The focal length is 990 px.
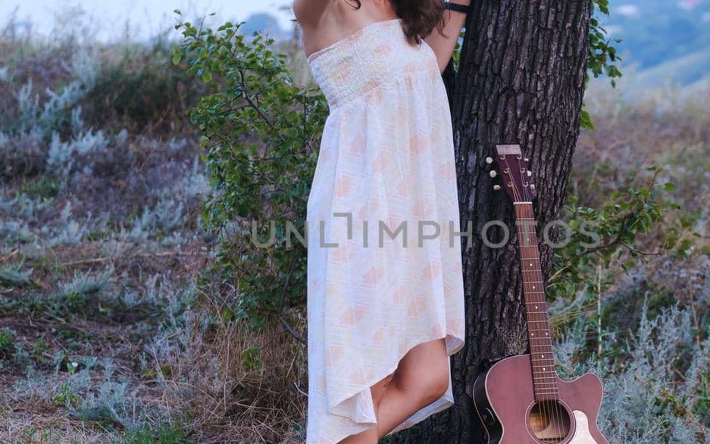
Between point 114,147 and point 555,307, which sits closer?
point 555,307

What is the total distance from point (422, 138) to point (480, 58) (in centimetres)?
42

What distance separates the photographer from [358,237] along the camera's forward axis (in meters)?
2.99

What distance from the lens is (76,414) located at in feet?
14.1

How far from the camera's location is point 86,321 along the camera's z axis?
17.6 ft

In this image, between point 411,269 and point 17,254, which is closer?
point 411,269

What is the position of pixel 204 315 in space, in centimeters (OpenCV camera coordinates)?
(-66, 41, 441)

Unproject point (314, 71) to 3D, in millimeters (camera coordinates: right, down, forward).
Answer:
(-124, -470, 3100)

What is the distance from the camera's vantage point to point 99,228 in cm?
644

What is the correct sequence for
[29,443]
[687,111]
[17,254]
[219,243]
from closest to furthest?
[29,443] → [219,243] → [17,254] → [687,111]

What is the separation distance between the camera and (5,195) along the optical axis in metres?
6.68

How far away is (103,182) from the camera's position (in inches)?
278

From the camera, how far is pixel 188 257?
5.83m

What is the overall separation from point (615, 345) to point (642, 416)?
1.28 m

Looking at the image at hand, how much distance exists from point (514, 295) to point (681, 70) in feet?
56.9

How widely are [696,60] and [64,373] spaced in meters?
17.8

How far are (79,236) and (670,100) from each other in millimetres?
6134

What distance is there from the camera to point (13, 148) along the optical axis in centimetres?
719

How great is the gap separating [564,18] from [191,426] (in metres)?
2.18

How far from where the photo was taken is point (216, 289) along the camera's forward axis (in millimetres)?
4331

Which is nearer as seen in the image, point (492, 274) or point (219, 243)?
point (492, 274)

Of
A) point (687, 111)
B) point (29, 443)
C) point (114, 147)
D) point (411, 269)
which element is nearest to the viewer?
point (411, 269)

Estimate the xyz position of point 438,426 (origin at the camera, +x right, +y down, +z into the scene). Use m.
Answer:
(0.30, 0.75, 3.58)
